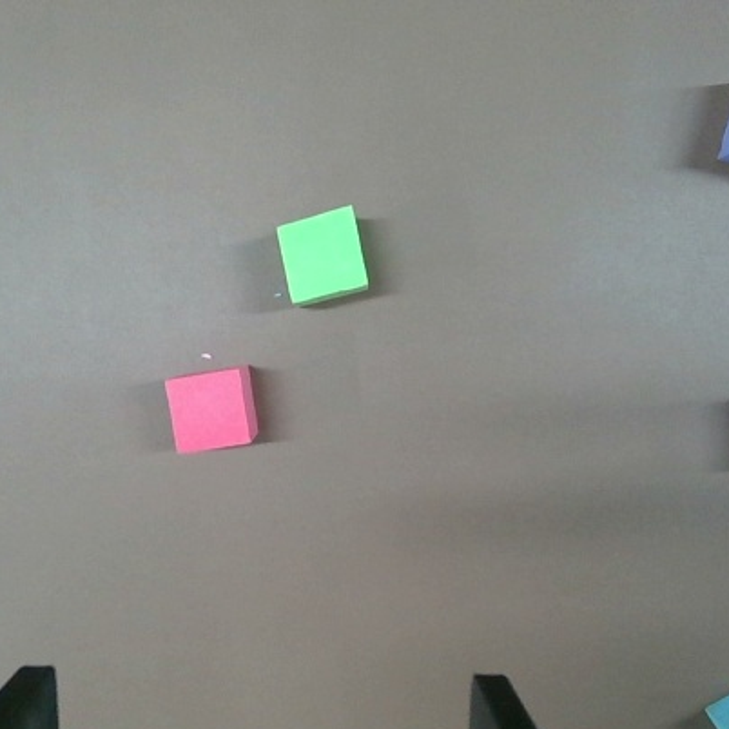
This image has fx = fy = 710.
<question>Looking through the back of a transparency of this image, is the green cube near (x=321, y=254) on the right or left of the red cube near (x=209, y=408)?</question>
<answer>left</answer>
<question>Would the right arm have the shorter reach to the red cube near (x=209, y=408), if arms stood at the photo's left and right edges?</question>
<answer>no</answer>
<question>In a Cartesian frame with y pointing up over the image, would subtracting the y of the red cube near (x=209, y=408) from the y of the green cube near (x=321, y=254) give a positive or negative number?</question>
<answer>positive</answer>
